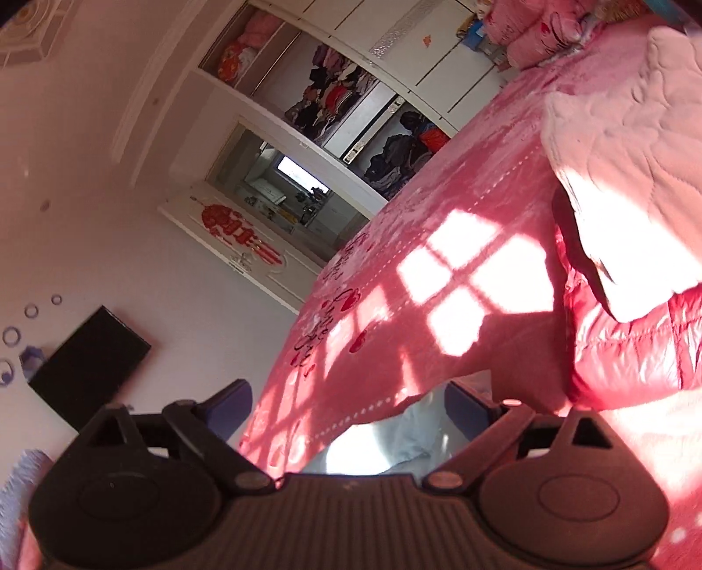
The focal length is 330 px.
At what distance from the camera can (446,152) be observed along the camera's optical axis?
1065mm

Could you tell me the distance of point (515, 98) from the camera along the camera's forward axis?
757 mm

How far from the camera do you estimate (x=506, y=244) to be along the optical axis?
0.380 m

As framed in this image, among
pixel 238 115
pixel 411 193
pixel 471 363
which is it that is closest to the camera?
pixel 471 363

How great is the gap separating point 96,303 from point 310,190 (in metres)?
4.571

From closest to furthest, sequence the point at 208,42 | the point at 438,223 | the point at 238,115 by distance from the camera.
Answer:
the point at 438,223
the point at 208,42
the point at 238,115

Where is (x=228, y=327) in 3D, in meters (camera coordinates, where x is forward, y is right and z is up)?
(1.989, -0.785, -0.136)

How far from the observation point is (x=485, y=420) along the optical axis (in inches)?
3.70

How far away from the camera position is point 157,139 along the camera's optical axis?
2050mm

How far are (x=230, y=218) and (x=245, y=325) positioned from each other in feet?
3.430

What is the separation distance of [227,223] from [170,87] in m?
1.258

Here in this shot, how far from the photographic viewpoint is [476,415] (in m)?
0.100

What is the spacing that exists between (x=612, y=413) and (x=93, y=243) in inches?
94.16

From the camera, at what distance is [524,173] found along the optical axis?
1.438ft

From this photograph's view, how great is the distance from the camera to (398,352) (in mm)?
446

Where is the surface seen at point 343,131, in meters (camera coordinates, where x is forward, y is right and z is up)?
(2.026, -0.057, 1.198)

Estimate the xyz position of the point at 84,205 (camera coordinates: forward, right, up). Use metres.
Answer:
(1.701, -1.939, 0.733)

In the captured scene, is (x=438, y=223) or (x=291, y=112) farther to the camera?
(x=291, y=112)

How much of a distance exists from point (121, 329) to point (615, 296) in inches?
72.66

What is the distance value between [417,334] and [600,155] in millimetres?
332

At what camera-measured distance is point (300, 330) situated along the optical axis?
3.473 ft

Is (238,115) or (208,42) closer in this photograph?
(208,42)

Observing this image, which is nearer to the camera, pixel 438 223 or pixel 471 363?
pixel 471 363
